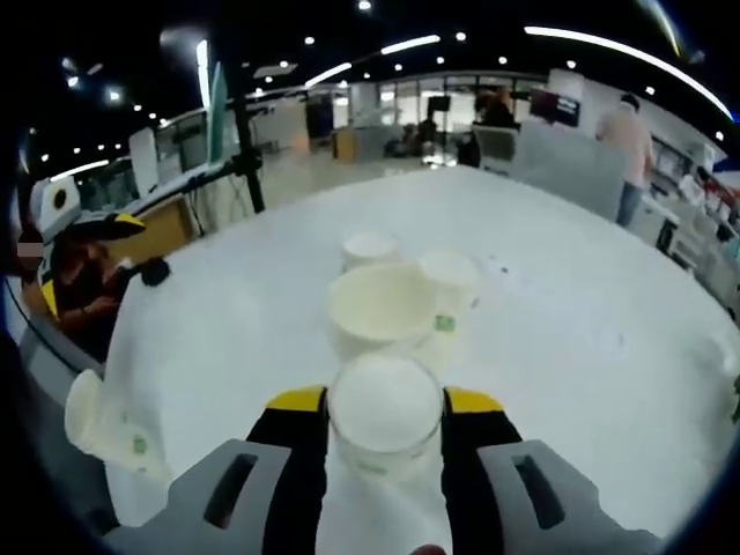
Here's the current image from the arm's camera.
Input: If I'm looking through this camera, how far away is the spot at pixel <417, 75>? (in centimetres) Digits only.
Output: 404.8
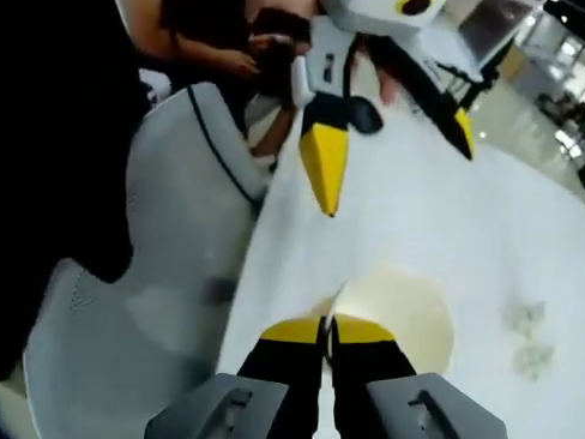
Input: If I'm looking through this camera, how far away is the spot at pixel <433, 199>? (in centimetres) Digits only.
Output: 36.6
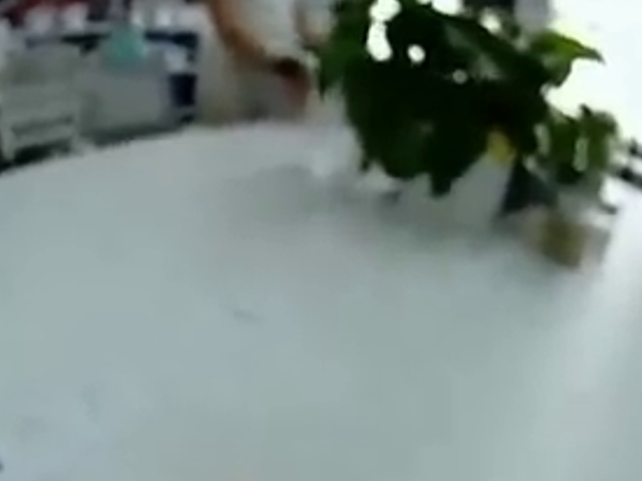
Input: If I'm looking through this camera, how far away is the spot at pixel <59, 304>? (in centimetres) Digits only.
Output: 33.9
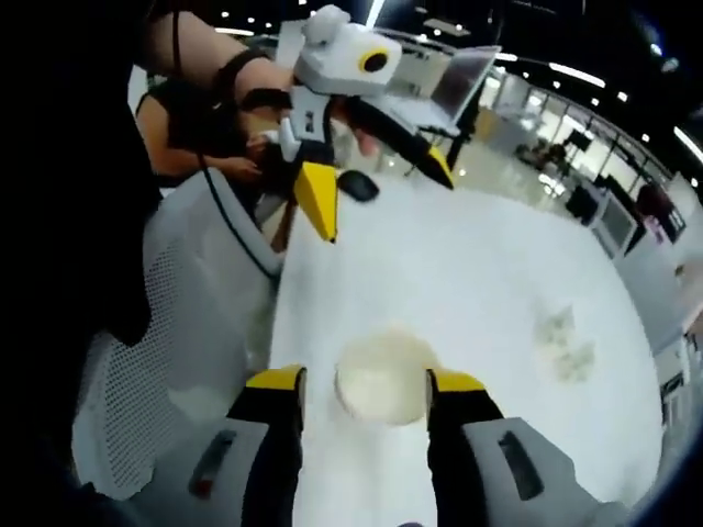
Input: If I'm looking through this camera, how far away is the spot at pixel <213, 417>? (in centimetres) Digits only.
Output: 15.5
